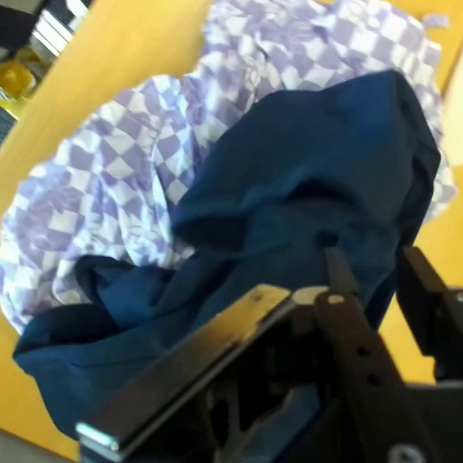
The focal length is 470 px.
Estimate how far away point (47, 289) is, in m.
0.31
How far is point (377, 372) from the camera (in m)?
0.09
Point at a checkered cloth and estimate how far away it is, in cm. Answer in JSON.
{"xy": [96, 186], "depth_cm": 30.7}
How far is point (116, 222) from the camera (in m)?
0.31
